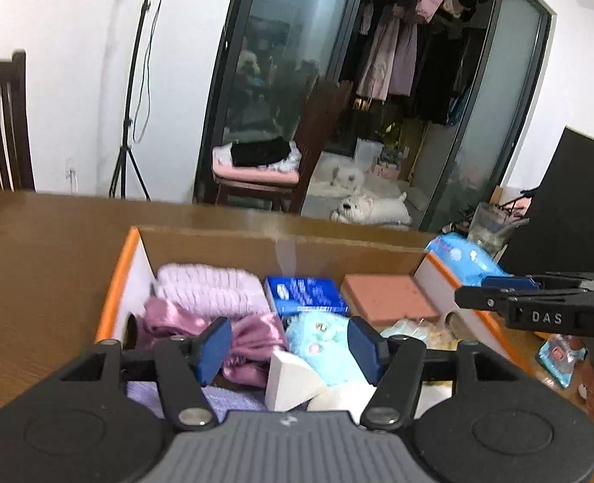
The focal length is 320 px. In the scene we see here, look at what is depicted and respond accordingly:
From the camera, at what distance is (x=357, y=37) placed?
256.5 centimetres

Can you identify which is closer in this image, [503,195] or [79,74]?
[79,74]

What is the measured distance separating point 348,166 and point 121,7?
8.050ft

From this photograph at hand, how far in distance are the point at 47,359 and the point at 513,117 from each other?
2862 millimetres

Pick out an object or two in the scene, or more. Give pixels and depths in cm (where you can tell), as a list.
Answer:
- small blue packet [560, 357]
- terracotta sponge [386, 297]: 33.0 cm
- white sponge [292, 383]: 19.8 cm
- blue tissue pack [305, 295]: 31.0 cm
- pink satin scrunchie [249, 344]: 22.1 cm
- orange-edged cardboard box [129, 267]: 21.9 cm

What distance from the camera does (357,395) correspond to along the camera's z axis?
7.48 inches

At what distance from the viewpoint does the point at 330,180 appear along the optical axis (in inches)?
115.10

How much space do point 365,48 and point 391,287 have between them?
3019 millimetres

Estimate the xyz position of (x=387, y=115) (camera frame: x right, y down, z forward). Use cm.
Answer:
(98.8, -137.6, 323.9)

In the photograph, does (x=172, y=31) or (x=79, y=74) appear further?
(x=172, y=31)

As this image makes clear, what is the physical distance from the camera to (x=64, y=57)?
0.826m

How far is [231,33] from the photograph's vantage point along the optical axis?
54.65 inches

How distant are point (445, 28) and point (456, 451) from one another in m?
3.571

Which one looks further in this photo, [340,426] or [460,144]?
[460,144]

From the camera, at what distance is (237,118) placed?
1736 millimetres

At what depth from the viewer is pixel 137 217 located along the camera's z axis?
39.8 centimetres

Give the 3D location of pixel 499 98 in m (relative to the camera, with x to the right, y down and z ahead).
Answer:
(1.530, -1.081, 1.891)

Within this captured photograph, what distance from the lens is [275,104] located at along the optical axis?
1.761 meters
